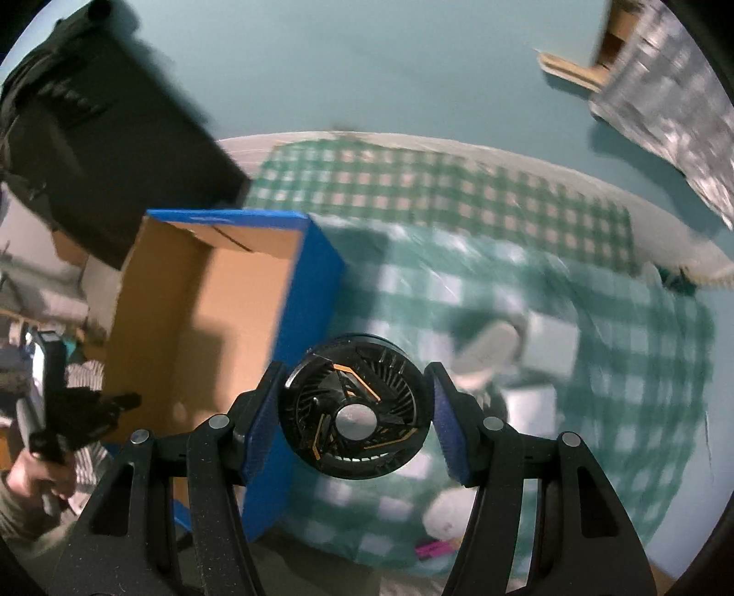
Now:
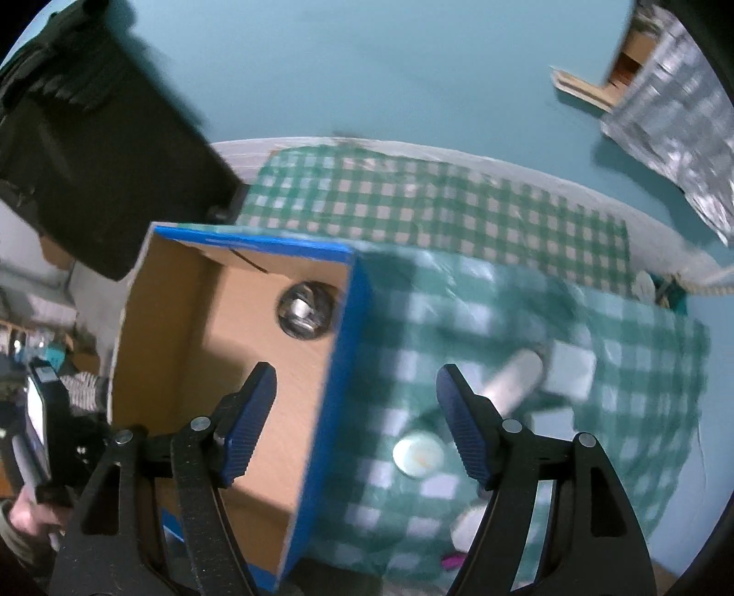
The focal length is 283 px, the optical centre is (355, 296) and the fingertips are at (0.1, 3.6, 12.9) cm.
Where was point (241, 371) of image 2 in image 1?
[225, 348]
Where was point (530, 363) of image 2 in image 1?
[505, 335]
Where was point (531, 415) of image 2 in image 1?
[506, 392]
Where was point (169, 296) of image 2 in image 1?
[162, 276]
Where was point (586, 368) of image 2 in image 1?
[570, 345]
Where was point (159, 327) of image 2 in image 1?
[152, 306]
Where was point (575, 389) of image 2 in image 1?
[558, 366]
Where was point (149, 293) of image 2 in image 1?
[142, 274]
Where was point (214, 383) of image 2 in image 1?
[201, 361]
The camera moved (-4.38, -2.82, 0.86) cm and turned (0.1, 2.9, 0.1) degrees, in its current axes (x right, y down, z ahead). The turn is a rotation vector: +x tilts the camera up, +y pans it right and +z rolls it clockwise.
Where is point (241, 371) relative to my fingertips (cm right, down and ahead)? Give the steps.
Same point in image 1: (225, 348)
Lens distortion: too large to triangulate
Depth ≈ 30.1 cm
Right of the camera ≈ -13.1 cm
Down from the camera ≈ 8.6 cm
From the fingertips = (right, down, depth) - fingertips = (-13.1, 8.6, 30.1) - (0.1, 3.6, 12.9) = (-13.2, 5.0, 17.2) cm
Between the fingers? no
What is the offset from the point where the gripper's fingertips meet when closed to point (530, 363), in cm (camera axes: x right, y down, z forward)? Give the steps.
Same point in image 1: (505, 335)
Lens distortion: too large to triangulate
Depth ≈ 22.8 cm
Right of the camera ≈ 16.8 cm
Down from the camera ≈ 6.4 cm
From the fingertips = (right, down, depth) - fingertips = (16.8, 6.4, 22.8) - (0.1, 3.6, 12.9) = (16.7, 2.8, 9.9) cm
Between the fingers? no
